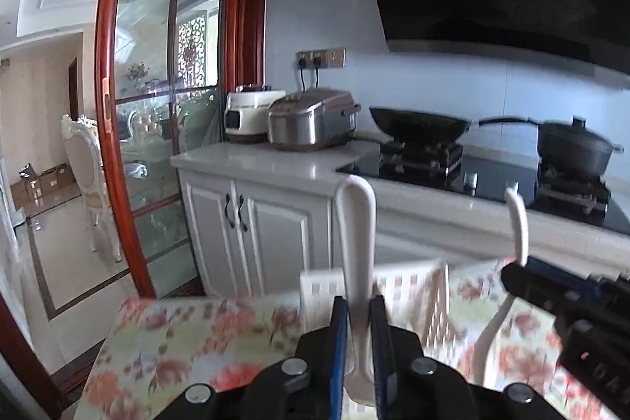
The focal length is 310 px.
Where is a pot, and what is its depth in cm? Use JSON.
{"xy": [576, 147], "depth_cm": 62.5}
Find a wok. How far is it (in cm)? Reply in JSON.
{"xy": [419, 124], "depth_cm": 78.5}
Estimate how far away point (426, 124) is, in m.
0.777
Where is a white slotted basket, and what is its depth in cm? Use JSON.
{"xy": [411, 292], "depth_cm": 32.9}
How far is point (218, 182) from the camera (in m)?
1.005
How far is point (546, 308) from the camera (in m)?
0.130
